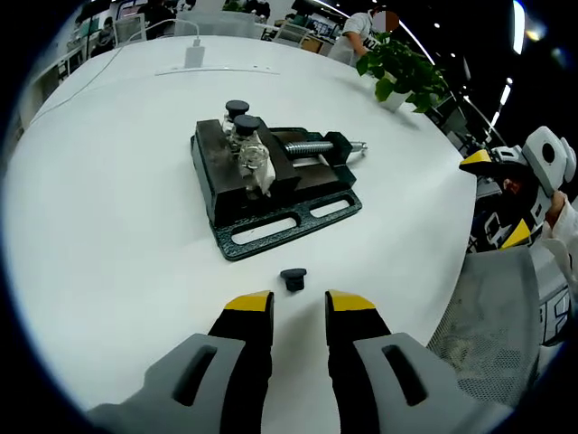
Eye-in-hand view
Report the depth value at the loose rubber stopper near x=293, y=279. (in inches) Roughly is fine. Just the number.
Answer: 5
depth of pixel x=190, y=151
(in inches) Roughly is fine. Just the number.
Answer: 6
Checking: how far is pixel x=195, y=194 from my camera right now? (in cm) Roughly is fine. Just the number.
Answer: 14
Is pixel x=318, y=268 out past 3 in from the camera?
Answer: yep
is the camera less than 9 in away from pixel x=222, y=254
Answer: yep
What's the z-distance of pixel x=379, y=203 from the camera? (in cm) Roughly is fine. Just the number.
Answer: 23
